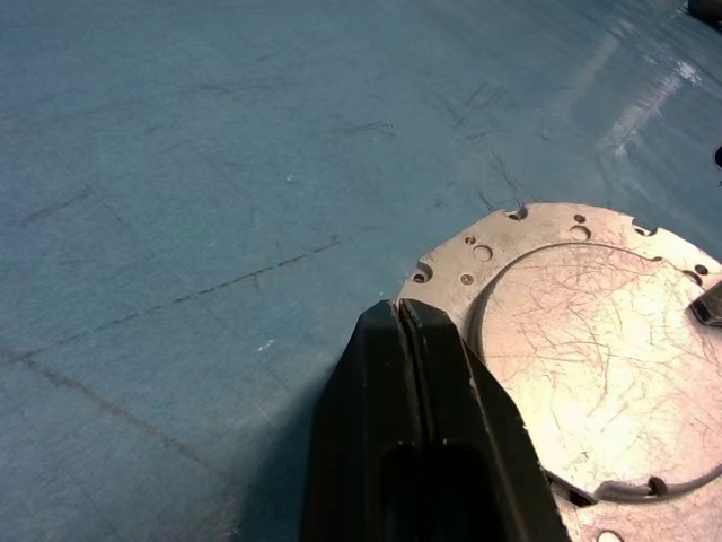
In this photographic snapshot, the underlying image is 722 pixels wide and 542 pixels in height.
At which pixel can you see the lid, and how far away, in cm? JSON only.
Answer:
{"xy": [587, 339], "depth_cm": 10.4}

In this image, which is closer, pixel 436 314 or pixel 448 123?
pixel 436 314

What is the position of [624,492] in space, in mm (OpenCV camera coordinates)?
(52, 42, 86)

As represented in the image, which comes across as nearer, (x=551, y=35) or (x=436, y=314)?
(x=436, y=314)

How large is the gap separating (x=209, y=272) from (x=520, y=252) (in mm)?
87

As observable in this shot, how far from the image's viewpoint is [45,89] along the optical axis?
5.91 inches

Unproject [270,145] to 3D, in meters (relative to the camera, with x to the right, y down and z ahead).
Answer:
(-0.033, -0.049, 0.167)

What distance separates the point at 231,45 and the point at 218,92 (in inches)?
1.52

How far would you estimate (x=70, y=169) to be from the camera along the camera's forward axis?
134mm

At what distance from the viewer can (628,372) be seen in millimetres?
101

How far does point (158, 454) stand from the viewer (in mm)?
97

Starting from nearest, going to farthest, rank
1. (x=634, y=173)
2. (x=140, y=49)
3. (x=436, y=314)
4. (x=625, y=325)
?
(x=436, y=314)
(x=625, y=325)
(x=140, y=49)
(x=634, y=173)

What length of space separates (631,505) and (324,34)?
0.784 feet

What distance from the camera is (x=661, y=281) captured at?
0.117 metres

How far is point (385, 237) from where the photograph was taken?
15.6cm

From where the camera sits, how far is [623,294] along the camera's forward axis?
113 mm

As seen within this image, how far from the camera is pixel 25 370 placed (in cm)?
9.8
